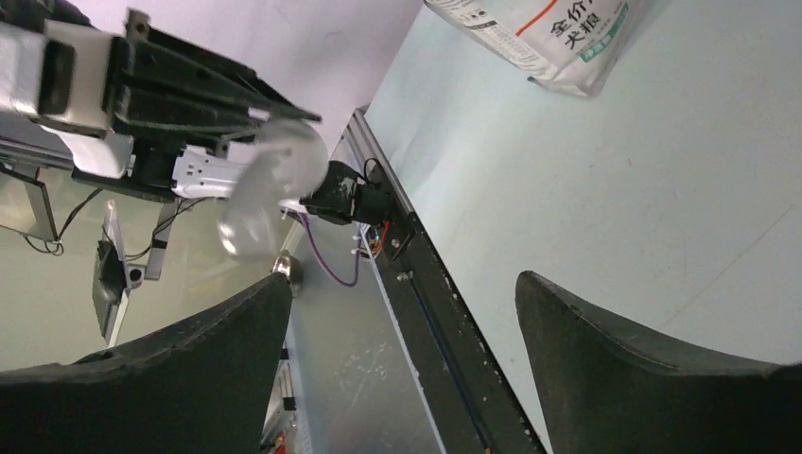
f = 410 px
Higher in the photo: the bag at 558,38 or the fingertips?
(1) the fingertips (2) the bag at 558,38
2
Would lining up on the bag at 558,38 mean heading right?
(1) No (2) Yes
2
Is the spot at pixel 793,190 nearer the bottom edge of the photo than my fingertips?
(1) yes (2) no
2
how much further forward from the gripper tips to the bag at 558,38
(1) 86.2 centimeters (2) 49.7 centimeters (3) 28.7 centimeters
3
